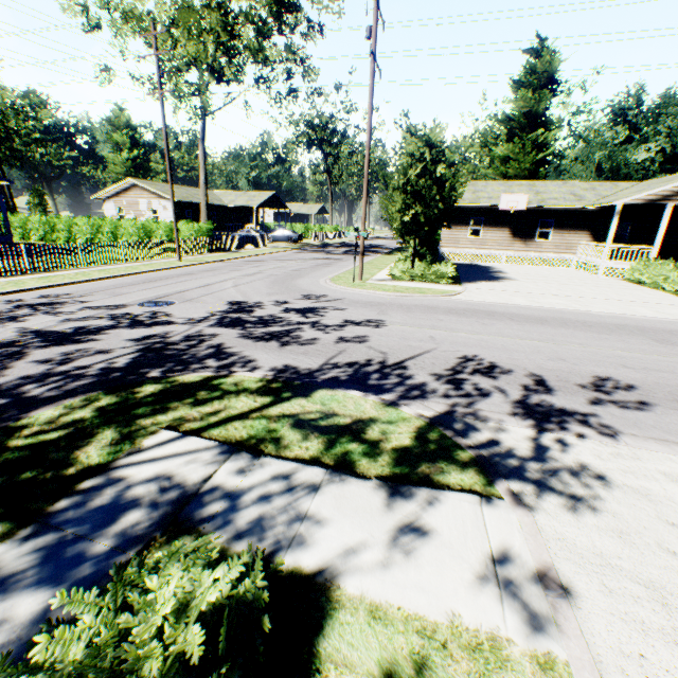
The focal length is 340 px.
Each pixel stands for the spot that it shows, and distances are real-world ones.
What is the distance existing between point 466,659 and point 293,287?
44.5 feet

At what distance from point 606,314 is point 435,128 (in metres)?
9.76

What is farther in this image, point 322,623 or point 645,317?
point 645,317

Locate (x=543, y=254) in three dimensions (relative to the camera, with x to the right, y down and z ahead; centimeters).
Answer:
(1608, -661, 2659)

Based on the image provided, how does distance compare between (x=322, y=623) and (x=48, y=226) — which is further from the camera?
(x=48, y=226)

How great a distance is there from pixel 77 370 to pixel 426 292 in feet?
39.3

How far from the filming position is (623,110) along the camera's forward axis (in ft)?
198

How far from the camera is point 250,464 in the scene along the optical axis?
3.89 metres

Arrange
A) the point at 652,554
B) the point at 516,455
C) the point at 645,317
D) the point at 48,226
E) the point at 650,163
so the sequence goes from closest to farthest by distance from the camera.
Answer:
1. the point at 652,554
2. the point at 516,455
3. the point at 645,317
4. the point at 48,226
5. the point at 650,163

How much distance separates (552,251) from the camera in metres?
26.3

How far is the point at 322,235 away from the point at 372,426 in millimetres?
50487

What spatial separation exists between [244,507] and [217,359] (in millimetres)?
4136

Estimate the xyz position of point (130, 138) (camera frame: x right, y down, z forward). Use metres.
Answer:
(-45.36, -43.75, 73.88)

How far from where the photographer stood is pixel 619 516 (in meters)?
3.43

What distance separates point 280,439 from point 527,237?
93.6 ft

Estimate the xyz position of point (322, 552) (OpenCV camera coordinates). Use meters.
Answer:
(-0.14, 1.82, 2.89)

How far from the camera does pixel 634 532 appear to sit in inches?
128

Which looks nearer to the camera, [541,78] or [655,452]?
[655,452]

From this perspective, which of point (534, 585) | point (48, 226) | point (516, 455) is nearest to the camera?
point (534, 585)

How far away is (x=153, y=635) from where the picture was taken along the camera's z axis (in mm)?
1804

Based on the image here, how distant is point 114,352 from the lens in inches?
280

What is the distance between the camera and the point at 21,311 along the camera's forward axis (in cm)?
972

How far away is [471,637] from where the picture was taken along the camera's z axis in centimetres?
234
